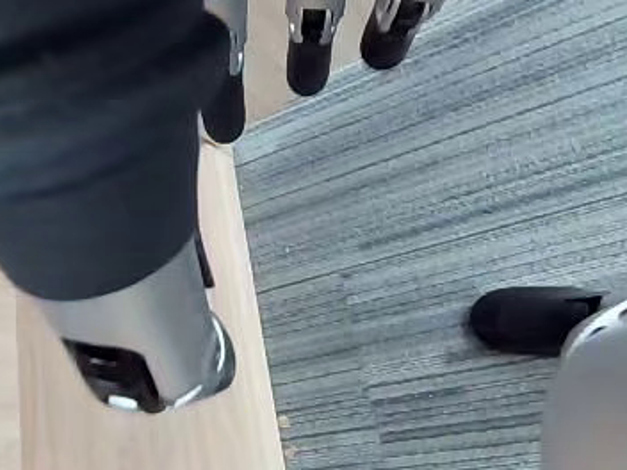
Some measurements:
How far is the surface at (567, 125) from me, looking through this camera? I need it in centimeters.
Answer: Approximately 61.3 cm.
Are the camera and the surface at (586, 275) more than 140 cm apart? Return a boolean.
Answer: False
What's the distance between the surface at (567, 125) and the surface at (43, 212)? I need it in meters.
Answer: Approximately 0.637 m.
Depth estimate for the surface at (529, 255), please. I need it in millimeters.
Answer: Approximately 602 mm.
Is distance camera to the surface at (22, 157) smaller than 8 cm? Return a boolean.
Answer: True
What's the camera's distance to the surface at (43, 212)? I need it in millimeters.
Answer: Approximately 64 mm.
